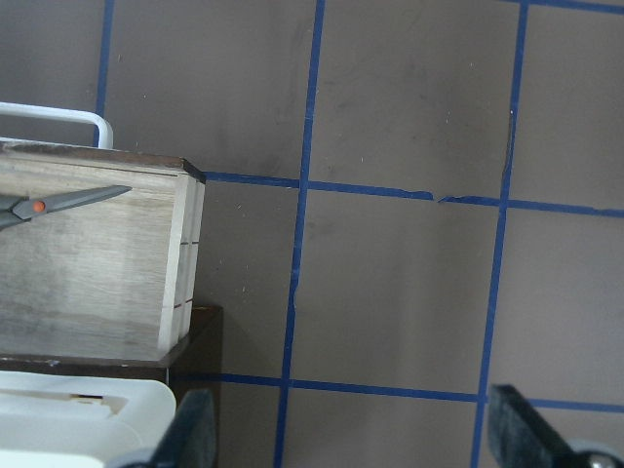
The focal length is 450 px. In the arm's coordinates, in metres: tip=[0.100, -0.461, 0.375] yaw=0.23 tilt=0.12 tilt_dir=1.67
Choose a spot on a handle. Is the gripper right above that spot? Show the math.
Handle: at (7, 107)
Spot straight below the gripper: (322, 288)
Error right in the picture ≈ -0.264 m
Error up in the picture ≈ 0.175 m
Picture right, in the arm's axes = (cos(yaw), sin(yaw)) = (cos(0.23), sin(0.23)) = (0.974, 0.228)
Picture up, in the arm's axes = (-sin(yaw), cos(yaw)) = (-0.228, 0.974)
Move = error right × picture right + error up × picture up = -0.264 × (0.974, 0.228) + 0.175 × (-0.228, 0.974) = (-0.297, 0.110) m
Goal = tip + move = (0.100, -0.461) + (-0.297, 0.110) = (-0.197, -0.351) m
Length of the move = √((-0.297)² + 0.110²) = 0.317 m
Lined up (within 0.02 m)? 0.317 ≥ 0.02, so no
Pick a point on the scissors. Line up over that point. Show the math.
Scissors: at (18, 210)
Spot straight below the gripper: (322, 288)
Error right in the picture ≈ -0.274 m
Error up in the picture ≈ 0.091 m
Picture right, in the arm's axes = (cos(yaw), sin(yaw)) = (cos(0.23), sin(0.23)) = (0.974, 0.228)
Picture up, in the arm's axes = (-sin(yaw), cos(yaw)) = (-0.228, 0.974)
Move = error right × picture right + error up × picture up = -0.274 × (0.974, 0.228) + 0.091 × (-0.228, 0.974) = (-0.288, 0.026) m
Goal = tip + move = (0.100, -0.461) + (-0.288, 0.026) = (-0.188, -0.435) m
Length of the move = √((-0.288)² + 0.026²) = 0.289 m
Lined up before moving (within 0.02 m)? 0.289 ≥ 0.02, so no
